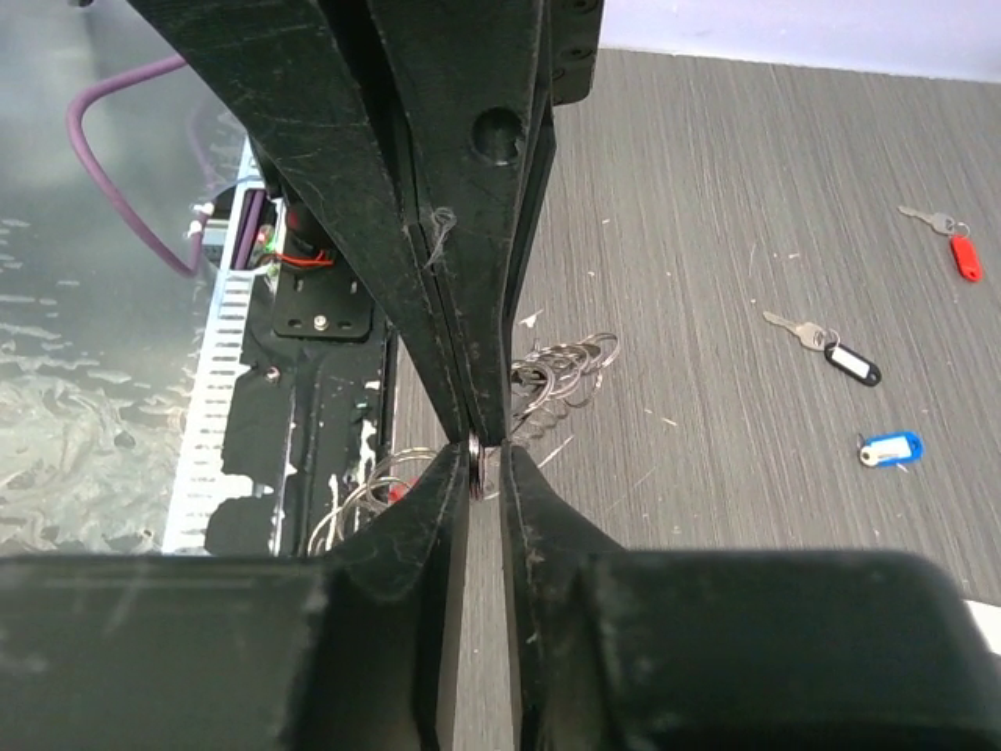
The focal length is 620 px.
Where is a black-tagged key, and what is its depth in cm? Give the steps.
Pixel: (839, 355)
Opposite edges: (825, 347), (880, 380)
Size in the image = sqrt((880 - 825)^2 + (380 - 347)^2) = 64 px
Real size: about 4.9 cm
Depth = focal length * real size / size in the image = 620 * 4.9 / 64 = 47.5 cm
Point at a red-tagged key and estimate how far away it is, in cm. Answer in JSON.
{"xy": [964, 251], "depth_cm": 54.2}
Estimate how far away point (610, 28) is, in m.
0.649
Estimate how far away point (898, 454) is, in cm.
45.2
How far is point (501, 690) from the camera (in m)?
0.365
